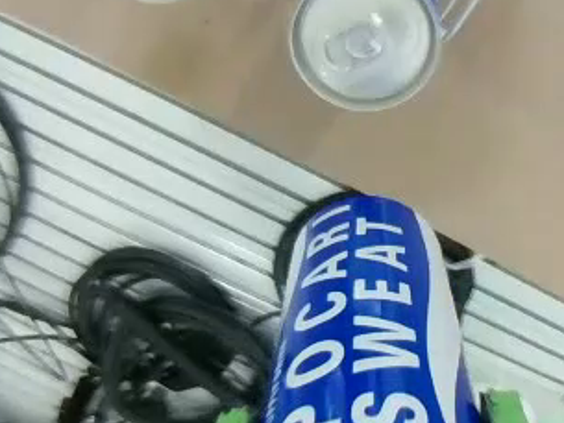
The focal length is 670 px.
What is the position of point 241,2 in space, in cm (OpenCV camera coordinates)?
(-2.6, -11.7, 36.7)

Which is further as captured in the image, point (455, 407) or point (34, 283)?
point (34, 283)

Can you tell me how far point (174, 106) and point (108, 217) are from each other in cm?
14.0

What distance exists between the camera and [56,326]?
708mm

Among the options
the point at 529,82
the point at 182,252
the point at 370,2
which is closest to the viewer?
the point at 370,2

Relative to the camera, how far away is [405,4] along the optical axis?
8.50 inches

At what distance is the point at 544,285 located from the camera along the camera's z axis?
1.406 feet

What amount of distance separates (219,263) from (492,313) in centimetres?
26.8

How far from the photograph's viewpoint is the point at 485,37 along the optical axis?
1.157ft

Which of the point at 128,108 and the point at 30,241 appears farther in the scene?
the point at 30,241

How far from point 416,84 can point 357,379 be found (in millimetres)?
136

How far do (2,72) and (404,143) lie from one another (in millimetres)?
385

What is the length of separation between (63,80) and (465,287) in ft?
1.338

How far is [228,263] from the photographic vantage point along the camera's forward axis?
640 millimetres

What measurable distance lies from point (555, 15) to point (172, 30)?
217 millimetres

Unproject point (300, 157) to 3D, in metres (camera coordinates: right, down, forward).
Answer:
(0.011, -0.033, 0.411)

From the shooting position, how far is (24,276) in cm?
69.0

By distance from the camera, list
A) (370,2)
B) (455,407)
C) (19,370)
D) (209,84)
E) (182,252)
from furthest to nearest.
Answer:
(19,370), (182,252), (209,84), (370,2), (455,407)

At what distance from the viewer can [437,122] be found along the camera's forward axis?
0.384m

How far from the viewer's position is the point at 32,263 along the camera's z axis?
26.74 inches

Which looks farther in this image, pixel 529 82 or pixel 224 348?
pixel 224 348

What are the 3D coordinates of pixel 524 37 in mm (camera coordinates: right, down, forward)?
(131, -99, 348)

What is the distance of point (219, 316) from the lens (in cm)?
64.1
